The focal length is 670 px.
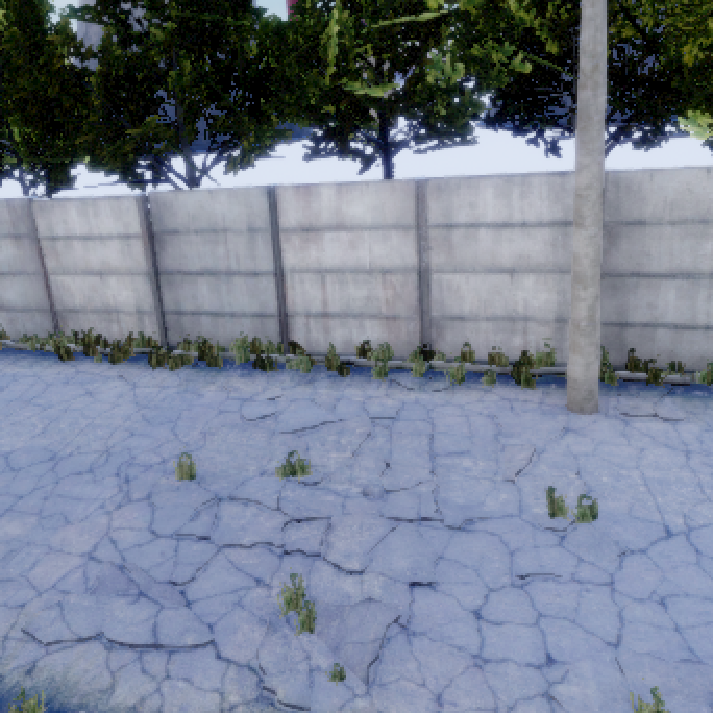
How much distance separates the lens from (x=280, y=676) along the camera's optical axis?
6849mm

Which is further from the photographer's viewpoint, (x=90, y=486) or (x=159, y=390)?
(x=159, y=390)

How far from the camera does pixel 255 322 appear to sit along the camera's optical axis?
1465 centimetres

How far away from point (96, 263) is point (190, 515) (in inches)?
313

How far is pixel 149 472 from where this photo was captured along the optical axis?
1041 centimetres

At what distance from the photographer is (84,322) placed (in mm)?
15604

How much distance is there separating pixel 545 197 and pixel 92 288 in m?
10.1

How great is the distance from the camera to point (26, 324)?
16.1 metres

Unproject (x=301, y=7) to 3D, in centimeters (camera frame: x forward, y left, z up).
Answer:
(1485, 131, 826)

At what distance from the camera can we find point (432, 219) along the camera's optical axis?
1299 cm

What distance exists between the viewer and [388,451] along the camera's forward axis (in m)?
10.8

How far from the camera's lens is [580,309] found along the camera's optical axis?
1117cm

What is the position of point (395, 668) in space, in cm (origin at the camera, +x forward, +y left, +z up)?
(704, -31, -298)

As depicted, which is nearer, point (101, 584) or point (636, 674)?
point (636, 674)

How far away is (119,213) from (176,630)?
382 inches

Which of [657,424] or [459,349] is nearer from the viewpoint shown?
[657,424]

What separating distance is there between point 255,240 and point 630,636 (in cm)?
960

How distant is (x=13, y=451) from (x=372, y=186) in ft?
26.9

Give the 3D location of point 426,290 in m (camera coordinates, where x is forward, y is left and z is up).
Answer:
(13.51, -1.31, 1.37)

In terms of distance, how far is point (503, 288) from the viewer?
43.4 feet

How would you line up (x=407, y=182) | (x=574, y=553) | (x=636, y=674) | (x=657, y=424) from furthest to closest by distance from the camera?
(x=407, y=182)
(x=657, y=424)
(x=574, y=553)
(x=636, y=674)

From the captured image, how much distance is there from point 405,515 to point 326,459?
1.90m

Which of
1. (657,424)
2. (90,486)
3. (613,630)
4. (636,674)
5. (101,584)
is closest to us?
(636,674)
